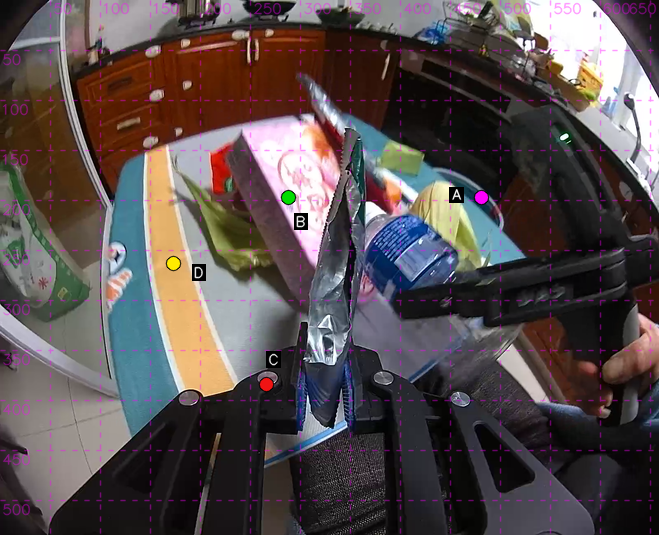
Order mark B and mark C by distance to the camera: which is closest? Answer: mark C
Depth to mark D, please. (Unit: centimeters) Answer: approximately 26.5 centimeters
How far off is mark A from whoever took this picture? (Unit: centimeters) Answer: approximately 57.1 centimeters
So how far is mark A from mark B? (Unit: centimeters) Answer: approximately 60.7 centimeters
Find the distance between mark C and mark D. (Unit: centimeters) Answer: approximately 25.4 centimeters
